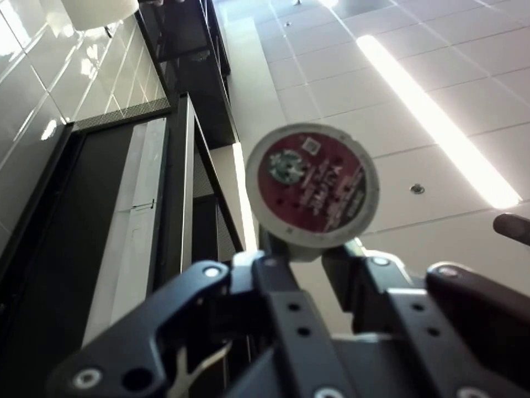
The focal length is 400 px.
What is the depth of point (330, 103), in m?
2.63
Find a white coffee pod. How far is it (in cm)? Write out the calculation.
Position in the image: (312, 185)
Opposite edges: (246, 186), (379, 186)
Span in the image = 379 - 246 = 133 px
Actual span ≈ 4.5 cm
Depth = focal length * actual span / span in the image = 400 * 4.5 / 133 = 13.5 cm
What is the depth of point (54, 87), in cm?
99.0
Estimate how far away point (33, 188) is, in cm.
82.9
